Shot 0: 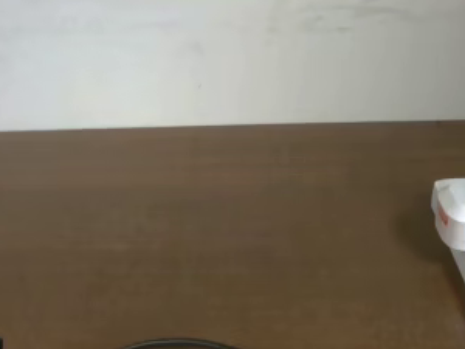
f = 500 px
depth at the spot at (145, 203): 48.0 centimetres
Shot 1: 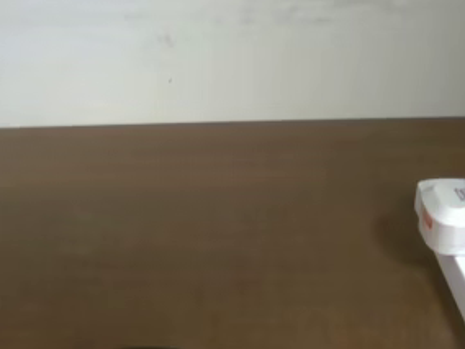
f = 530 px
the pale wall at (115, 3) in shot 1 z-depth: 57.0 centimetres
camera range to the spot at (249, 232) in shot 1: 43.1 centimetres
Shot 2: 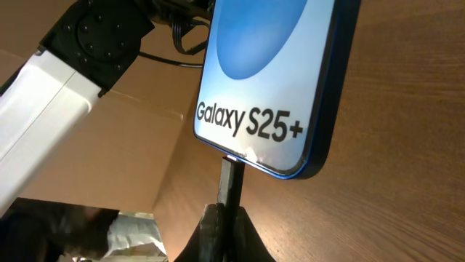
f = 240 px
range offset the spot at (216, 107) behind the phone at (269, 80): 2.2 centimetres
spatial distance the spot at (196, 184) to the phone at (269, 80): 61.3 centimetres
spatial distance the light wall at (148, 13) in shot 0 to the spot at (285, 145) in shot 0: 21.6 centimetres
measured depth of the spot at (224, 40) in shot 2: 10.2 centimetres
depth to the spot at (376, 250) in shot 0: 39.3 centimetres
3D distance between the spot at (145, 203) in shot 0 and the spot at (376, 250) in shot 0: 21.7 centimetres
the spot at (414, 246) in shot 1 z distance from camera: 40.5 centimetres
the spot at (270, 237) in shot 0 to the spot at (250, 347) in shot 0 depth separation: 10.1 centimetres
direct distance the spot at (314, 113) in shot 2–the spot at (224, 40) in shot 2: 5.9 centimetres
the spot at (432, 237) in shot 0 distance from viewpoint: 40.3 centimetres
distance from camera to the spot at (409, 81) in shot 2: 28.1 centimetres
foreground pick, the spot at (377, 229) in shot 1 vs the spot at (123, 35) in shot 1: the spot at (377, 229) in shot 1
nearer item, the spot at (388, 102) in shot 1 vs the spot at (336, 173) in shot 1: the spot at (336, 173) in shot 1
